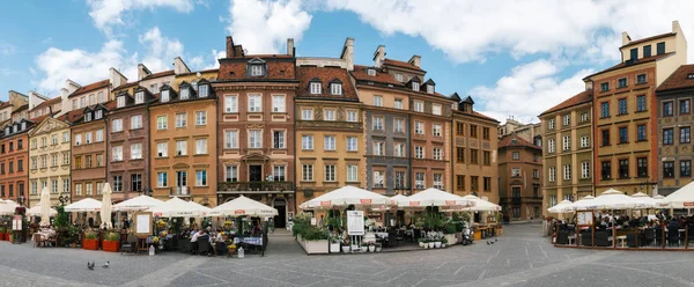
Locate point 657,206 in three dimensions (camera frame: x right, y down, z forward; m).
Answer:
(13.82, 2.81, 24.78)

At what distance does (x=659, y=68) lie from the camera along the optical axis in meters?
44.9

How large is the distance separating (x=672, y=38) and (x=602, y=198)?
28.2m

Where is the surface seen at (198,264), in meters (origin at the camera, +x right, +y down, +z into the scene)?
(-5.54, 4.50, 20.75)

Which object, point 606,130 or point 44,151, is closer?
point 606,130

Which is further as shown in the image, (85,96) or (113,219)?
(85,96)

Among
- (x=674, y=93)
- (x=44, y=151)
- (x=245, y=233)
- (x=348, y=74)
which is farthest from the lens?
(x=44, y=151)

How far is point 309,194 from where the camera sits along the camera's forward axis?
46.6 m

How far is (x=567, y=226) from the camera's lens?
98.4ft

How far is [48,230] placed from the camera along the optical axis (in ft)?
97.3

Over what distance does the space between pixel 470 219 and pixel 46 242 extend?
2414cm

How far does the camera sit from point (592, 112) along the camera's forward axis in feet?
162

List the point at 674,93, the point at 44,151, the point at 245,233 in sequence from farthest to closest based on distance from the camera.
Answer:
the point at 44,151
the point at 674,93
the point at 245,233

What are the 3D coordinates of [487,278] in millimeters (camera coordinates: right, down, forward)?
(4089, 3921, 16203)

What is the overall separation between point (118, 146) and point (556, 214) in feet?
140

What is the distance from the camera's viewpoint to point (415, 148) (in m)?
51.9

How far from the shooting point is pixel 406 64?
198 feet

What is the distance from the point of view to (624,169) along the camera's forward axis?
4678 centimetres

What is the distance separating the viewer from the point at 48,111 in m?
70.1

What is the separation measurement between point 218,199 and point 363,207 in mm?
20547

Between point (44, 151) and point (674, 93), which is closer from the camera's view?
point (674, 93)

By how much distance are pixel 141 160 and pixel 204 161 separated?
279 inches

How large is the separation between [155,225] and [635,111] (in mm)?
38257
